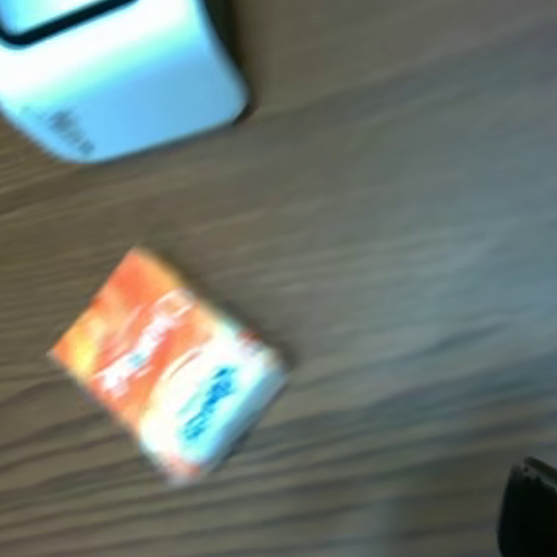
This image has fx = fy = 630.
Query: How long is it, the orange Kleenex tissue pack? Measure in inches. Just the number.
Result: 3
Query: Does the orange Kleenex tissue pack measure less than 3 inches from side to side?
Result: Yes.
